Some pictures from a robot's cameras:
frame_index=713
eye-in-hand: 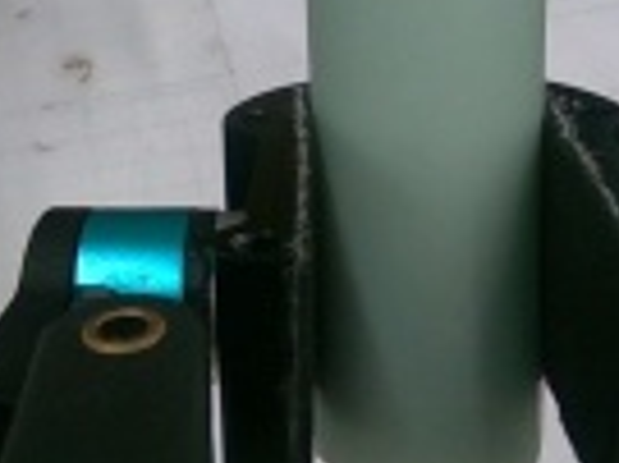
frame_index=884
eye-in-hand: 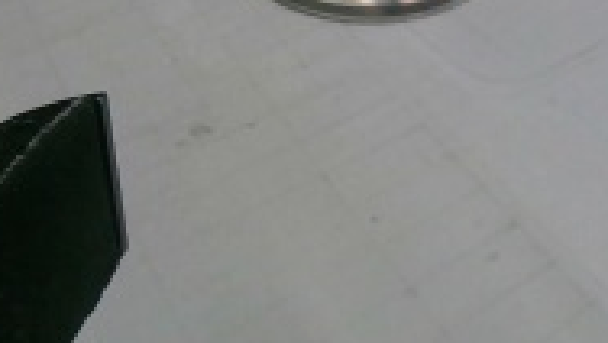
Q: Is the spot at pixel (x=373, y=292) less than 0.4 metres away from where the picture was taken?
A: Yes.
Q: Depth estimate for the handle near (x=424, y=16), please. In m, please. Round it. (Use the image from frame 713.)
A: Around 0.09 metres.
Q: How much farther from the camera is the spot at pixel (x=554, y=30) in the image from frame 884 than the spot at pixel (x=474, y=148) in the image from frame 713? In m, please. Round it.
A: 0.23 metres.
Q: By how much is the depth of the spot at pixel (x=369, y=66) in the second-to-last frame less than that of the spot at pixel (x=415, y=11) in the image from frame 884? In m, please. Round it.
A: 0.24 metres.
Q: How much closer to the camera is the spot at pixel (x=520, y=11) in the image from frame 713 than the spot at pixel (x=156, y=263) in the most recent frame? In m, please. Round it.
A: 0.17 metres.
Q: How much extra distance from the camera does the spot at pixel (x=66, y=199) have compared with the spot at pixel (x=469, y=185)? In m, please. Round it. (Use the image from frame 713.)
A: Around 0.38 metres.
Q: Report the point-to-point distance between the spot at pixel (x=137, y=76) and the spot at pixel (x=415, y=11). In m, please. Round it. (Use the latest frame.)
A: Around 0.13 metres.
